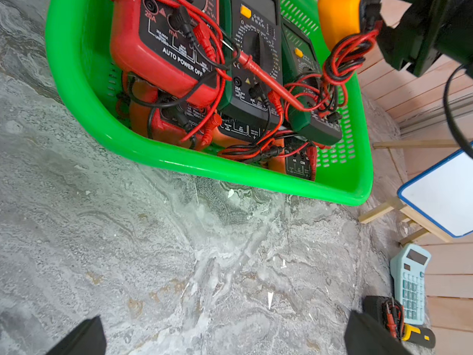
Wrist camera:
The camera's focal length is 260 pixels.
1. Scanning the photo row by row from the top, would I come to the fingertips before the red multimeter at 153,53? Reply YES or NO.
NO
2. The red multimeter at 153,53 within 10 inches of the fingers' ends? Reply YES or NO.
YES
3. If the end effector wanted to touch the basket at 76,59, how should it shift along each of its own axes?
left 3.3 inches, up 3.1 inches, forward 3.8 inches
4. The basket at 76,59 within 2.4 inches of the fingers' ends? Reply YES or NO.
NO
